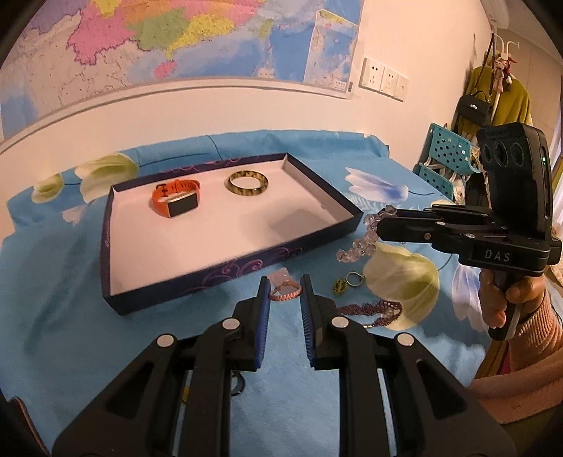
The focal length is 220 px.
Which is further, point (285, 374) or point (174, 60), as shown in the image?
point (174, 60)

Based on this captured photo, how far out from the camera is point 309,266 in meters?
0.225

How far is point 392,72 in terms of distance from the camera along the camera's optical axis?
0.457 m

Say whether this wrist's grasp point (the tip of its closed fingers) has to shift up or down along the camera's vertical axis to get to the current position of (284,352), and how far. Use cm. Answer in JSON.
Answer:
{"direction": "down", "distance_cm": 6.7}

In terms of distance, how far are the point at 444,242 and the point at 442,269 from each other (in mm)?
183

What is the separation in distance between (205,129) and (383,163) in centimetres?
43.8

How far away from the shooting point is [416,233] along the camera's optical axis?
0.134 meters

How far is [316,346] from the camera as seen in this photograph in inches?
2.78

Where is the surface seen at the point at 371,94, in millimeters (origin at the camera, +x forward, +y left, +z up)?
(488, -246, 369)

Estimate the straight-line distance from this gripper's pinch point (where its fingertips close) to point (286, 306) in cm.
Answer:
6.7

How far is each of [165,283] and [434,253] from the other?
13.57 inches

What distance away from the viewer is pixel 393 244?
273 millimetres

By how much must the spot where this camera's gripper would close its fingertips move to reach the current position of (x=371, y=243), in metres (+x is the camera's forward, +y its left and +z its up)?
(0.043, -0.075, 0.020)

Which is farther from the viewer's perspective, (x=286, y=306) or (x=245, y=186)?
(x=245, y=186)

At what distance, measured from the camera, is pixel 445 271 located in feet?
0.803

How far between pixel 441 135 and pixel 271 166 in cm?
88.6

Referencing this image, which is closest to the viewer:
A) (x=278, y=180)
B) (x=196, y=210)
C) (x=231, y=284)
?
(x=231, y=284)

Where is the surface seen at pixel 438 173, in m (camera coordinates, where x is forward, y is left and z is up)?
(0.828, -0.748, 0.256)

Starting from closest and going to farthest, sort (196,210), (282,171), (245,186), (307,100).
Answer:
1. (196,210)
2. (245,186)
3. (282,171)
4. (307,100)

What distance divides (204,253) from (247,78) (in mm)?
318

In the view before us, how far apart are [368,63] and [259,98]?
1.044 feet

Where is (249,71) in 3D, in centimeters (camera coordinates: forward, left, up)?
(31.5, 6.1, 28.1)

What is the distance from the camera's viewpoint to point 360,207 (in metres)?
0.329

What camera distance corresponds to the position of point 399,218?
0.143 meters

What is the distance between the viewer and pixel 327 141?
49.2 cm

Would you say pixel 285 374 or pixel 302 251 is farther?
pixel 302 251

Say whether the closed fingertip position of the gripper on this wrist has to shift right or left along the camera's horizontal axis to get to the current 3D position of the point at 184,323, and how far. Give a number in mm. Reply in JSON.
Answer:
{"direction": "left", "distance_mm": 82}
